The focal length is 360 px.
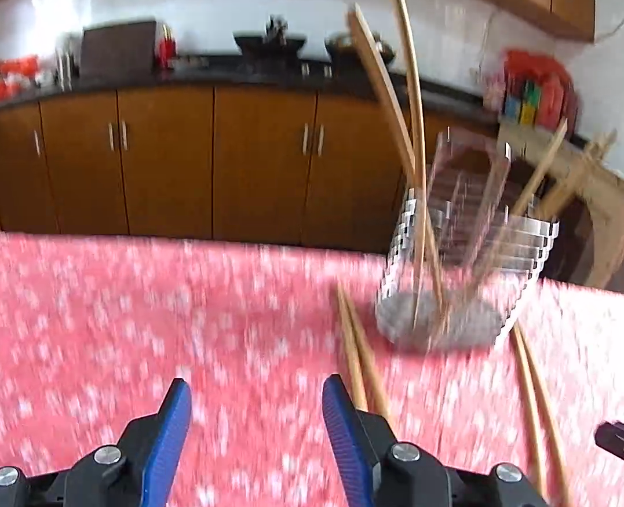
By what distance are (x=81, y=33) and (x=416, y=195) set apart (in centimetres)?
205.6

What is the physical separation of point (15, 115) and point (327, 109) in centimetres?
131.5

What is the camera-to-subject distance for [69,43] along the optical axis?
4.432 ft

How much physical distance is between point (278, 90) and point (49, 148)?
0.981m

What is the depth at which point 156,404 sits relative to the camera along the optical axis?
20.2 cm

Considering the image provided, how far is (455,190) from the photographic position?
26.4 cm

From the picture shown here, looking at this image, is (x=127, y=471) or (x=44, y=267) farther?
(x=44, y=267)

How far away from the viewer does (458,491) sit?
66 mm

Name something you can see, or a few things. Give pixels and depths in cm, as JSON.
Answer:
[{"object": "red tablecloth", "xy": [86, 336], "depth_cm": 23.9}]

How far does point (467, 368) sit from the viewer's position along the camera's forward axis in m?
0.280

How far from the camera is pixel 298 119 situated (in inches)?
50.24

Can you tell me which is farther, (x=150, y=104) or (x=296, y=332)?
(x=150, y=104)

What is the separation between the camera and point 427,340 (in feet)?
0.940

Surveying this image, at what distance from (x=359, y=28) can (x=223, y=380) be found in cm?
25.4

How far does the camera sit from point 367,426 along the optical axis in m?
0.086

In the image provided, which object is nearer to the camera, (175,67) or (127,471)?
(127,471)

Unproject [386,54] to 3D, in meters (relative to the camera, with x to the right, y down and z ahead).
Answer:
(0.346, -0.864, 1.358)

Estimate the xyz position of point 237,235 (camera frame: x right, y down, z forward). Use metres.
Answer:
(-0.317, -0.079, 1.506)
